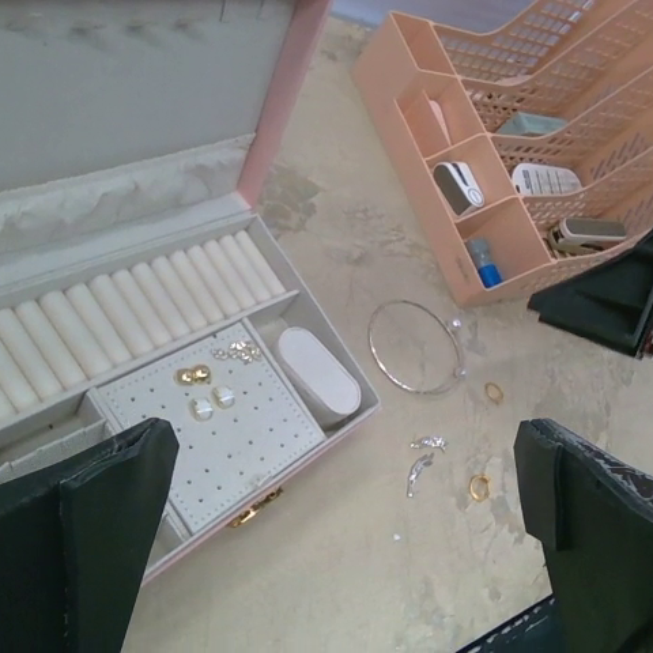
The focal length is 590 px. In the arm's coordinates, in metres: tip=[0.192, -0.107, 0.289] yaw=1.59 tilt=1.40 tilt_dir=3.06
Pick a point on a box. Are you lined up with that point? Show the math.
Box: at (51, 132)
Spot straight below the gripper: (117, 576)
Error right in the picture ≈ -0.101 m
Error up in the picture ≈ 0.168 m
Picture right, in the arm's axes = (cos(yaw), sin(yaw)) = (cos(1.59), sin(1.59)) = (-0.019, 1.000)
Picture up, in the arm's axes = (-sin(yaw), cos(yaw)) = (-1.000, -0.019)
Move = error right * picture right + error up * picture up = -0.101 * (-0.019, 1.000) + 0.168 * (-1.000, -0.019) = (-0.166, -0.104) m
Goal = tip + move = (0.192, -0.107) + (-0.166, -0.104) = (0.026, -0.211) m
Length of the move = sqrt((-0.166)^2 + (-0.104)^2) = 0.196 m
Lined up (within 0.02 m)? 0.196 >= 0.02, so no
